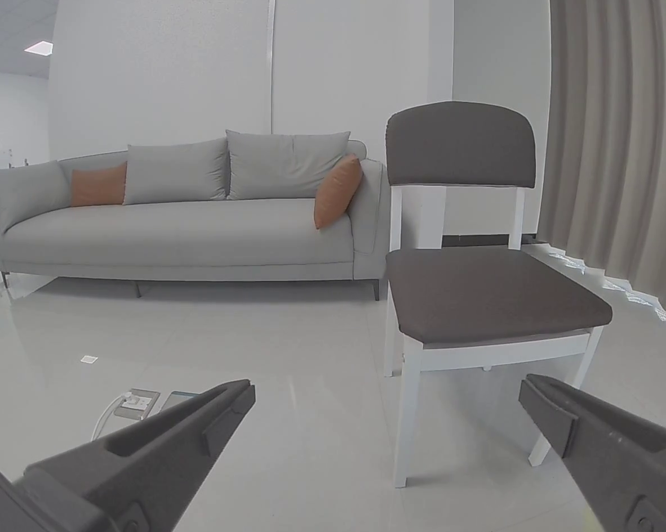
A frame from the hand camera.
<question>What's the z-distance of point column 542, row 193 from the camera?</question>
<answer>The distance between the lens and point column 542, row 193 is 1.885 m.</answer>
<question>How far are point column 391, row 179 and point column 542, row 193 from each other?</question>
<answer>Straight-line distance, point column 391, row 179 to point column 542, row 193: 1.952 m.</answer>
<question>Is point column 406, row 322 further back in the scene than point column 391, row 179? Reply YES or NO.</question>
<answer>NO</answer>
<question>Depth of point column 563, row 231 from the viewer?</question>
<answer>The depth of point column 563, row 231 is 1.728 m.</answer>
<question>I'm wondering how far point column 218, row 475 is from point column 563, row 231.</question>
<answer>The direct distance between point column 563, row 231 and point column 218, row 475 works out to 2.369 m.</answer>
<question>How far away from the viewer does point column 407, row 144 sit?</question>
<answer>The camera sees point column 407, row 144 at a depth of 0.632 m.</answer>
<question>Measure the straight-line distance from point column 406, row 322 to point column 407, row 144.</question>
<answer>distance from point column 406, row 322 to point column 407, row 144 is roughly 0.432 m</answer>
